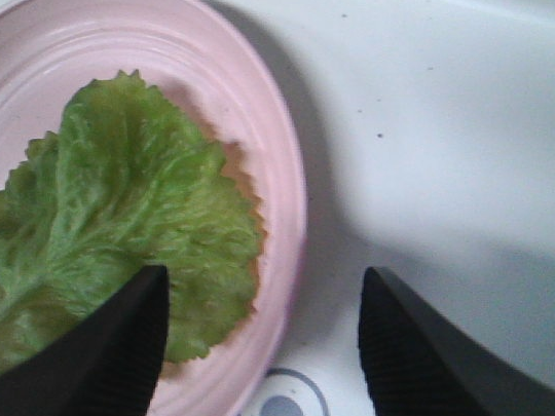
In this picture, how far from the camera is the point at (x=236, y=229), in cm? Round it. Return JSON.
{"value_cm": 19}
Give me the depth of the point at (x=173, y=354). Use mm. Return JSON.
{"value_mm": 190}
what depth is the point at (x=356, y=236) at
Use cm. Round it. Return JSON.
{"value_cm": 19}
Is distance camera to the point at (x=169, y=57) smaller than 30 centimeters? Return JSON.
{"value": true}
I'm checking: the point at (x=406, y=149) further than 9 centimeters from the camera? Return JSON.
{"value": true}
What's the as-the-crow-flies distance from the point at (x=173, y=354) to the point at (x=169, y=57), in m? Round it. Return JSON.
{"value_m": 0.13}
